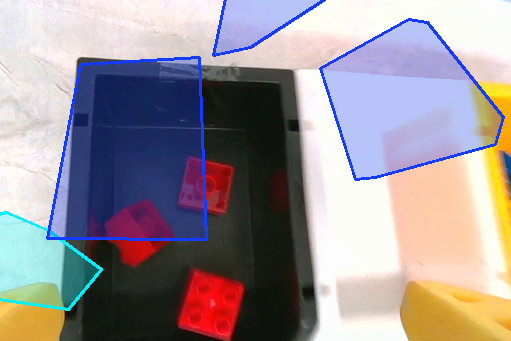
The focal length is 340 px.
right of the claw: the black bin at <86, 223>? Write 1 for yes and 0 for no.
0
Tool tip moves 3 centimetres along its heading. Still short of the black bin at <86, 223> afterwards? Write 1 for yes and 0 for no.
1
